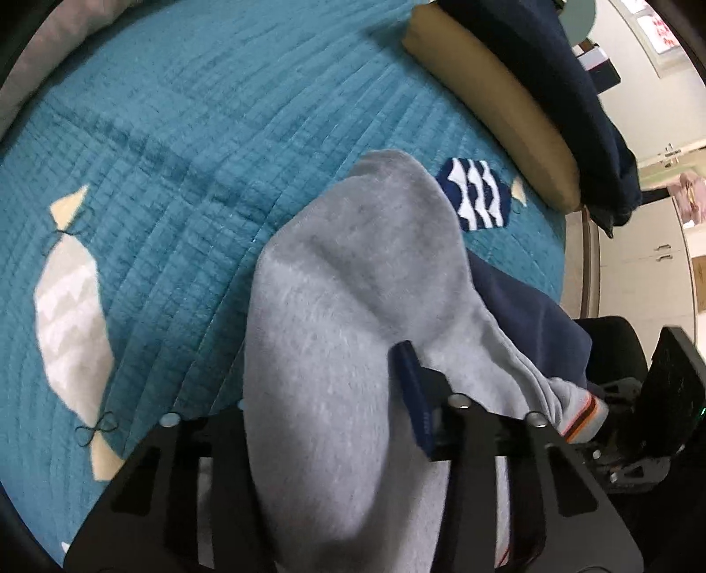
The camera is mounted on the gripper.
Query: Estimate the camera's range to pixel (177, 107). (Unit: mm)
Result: 113 millimeters
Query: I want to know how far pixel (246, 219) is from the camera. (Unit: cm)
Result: 12.5 centimeters
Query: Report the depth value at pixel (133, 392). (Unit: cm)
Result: 9.2 centimeters
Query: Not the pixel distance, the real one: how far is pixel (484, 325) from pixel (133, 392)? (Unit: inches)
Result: 7.4 inches
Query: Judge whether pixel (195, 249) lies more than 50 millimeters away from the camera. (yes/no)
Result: Yes
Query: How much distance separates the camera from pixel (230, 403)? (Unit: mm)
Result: 112 millimeters
